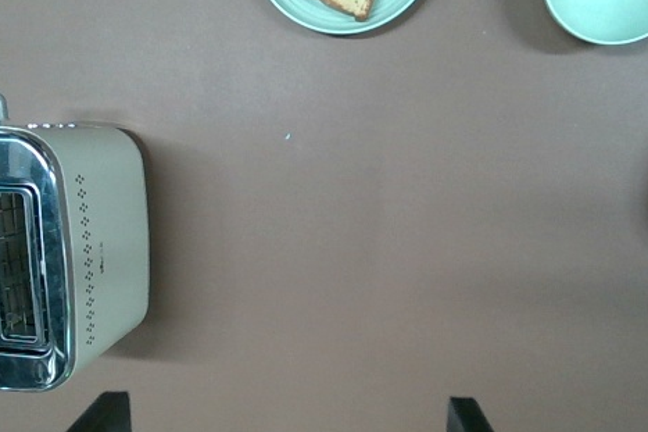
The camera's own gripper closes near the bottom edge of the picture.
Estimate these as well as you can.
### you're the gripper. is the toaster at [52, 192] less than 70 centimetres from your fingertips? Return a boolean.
True

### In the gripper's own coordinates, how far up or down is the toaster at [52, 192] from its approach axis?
Up by 6.2 centimetres

